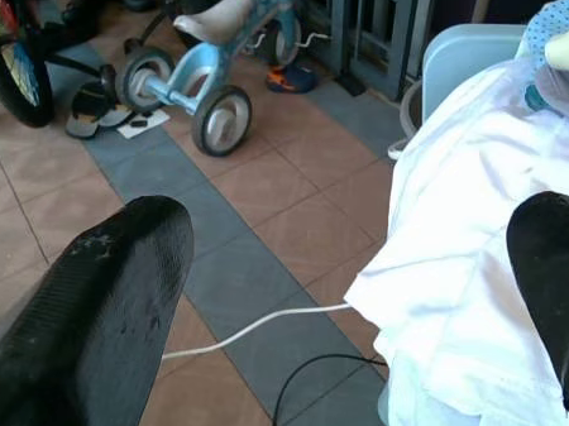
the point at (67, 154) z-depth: 1.304 m
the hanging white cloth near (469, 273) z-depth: 0.261 m
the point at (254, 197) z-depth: 1.184 m
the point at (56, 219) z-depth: 1.172 m
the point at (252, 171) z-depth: 1.241 m
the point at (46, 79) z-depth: 1.370 m
